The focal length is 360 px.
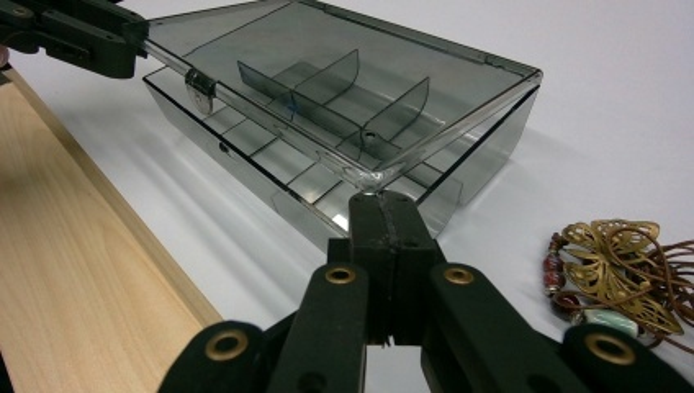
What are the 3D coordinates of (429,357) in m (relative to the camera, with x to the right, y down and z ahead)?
(0.017, 0.033, 0.072)

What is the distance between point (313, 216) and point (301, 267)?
47 mm

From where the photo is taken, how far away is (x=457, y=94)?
0.202 meters

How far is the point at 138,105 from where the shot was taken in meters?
0.274

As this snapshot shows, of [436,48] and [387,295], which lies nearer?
[387,295]

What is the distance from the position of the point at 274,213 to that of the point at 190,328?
0.226ft

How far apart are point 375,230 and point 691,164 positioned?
0.203 meters

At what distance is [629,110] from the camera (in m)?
0.216

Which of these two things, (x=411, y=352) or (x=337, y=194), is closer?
(x=411, y=352)

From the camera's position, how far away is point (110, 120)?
0.264m

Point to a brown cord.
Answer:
(617, 262)

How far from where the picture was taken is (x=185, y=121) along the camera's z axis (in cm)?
19.5

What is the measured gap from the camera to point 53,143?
0.289 metres

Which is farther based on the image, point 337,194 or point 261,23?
point 261,23

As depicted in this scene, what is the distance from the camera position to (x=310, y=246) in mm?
174

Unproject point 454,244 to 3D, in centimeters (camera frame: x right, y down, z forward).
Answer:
(5.1, 2.3, 16.8)

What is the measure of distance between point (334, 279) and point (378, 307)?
0.014 meters

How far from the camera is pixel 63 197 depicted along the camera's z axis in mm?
247
